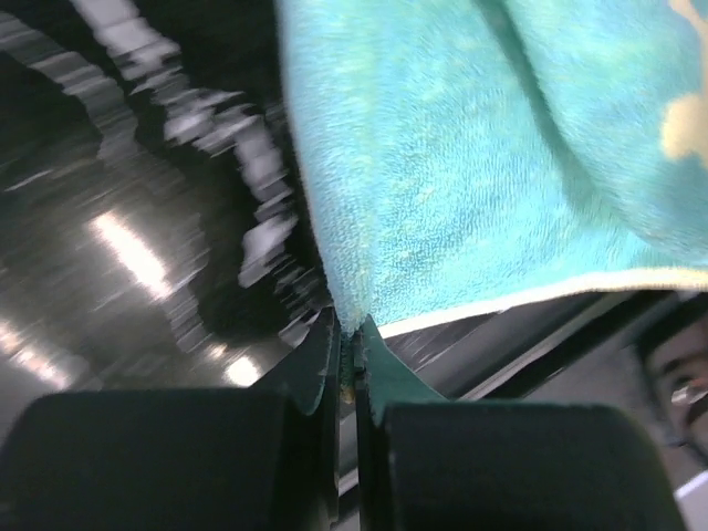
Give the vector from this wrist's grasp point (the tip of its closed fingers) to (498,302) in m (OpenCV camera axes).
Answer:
(0.056, -0.007, 0.014)

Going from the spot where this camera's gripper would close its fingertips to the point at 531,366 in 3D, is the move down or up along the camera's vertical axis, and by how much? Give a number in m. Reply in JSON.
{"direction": "down", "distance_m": 0.023}

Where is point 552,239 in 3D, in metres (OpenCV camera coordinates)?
(0.074, -0.011, 0.160)

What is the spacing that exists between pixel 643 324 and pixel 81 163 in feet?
0.741

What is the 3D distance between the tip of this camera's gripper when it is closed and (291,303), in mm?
22

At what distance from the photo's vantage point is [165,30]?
11.6 centimetres

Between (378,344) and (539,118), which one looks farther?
(539,118)

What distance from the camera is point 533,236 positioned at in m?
0.159

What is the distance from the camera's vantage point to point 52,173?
12.0cm

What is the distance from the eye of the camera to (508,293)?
0.163 meters

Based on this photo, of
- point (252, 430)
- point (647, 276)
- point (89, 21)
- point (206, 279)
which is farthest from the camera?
point (647, 276)

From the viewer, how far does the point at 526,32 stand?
13.4cm

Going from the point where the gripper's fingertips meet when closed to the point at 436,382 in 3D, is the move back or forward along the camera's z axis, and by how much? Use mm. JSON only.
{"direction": "back", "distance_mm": 62}

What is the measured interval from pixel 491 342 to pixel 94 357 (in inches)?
5.75

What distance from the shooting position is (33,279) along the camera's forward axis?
127 mm

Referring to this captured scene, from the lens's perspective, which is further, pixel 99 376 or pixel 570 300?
pixel 570 300

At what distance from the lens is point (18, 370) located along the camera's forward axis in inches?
5.26

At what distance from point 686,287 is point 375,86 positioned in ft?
0.550

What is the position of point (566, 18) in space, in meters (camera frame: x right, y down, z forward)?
(0.067, -0.080, 0.135)

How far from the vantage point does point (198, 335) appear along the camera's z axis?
0.475ft

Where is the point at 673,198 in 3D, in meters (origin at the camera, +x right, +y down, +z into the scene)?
(0.119, -0.027, 0.160)

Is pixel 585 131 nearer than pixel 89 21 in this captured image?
No

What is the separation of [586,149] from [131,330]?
6.57 inches

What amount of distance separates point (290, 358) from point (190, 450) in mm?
65

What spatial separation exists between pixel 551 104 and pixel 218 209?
0.381 feet

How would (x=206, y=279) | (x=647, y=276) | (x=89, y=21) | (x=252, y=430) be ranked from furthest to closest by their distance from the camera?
(x=647, y=276) > (x=206, y=279) > (x=89, y=21) > (x=252, y=430)

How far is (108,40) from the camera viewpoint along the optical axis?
11.3 cm
